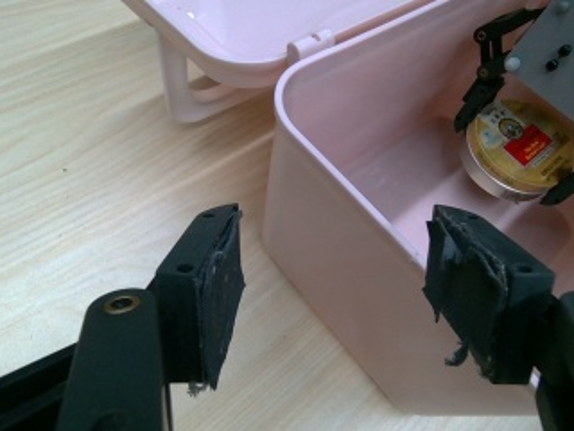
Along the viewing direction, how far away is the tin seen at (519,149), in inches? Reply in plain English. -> The tin seen at (519,149) lies at roughly 9.6 in from the camera.
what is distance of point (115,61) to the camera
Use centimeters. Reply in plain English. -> Point (115,61) has a depth from the camera of 31.1 cm.
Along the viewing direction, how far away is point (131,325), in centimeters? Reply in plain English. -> Point (131,325) has a depth from the camera of 6.3 cm.
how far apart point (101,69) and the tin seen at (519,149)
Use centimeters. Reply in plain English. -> The Euclidean distance from point (101,69) to the tin seen at (519,149) measures 30.9 cm.
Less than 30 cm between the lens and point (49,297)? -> Yes
